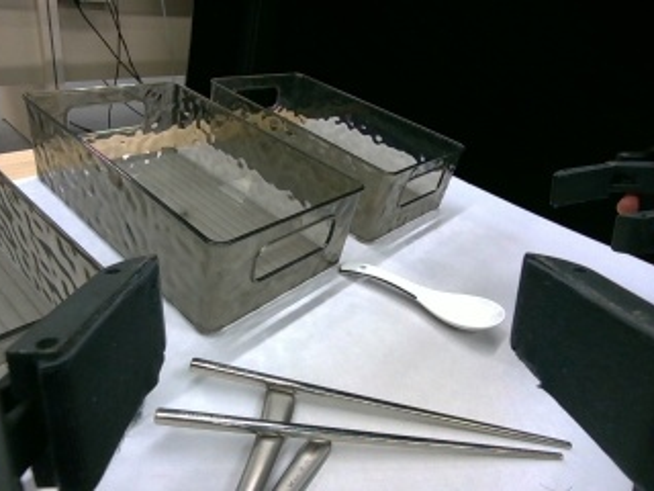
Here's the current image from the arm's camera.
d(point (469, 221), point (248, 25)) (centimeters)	88
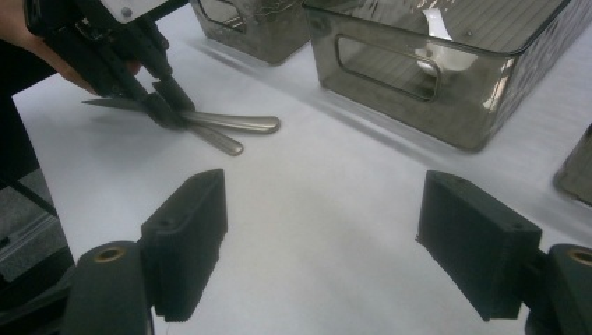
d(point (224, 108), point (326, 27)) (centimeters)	13
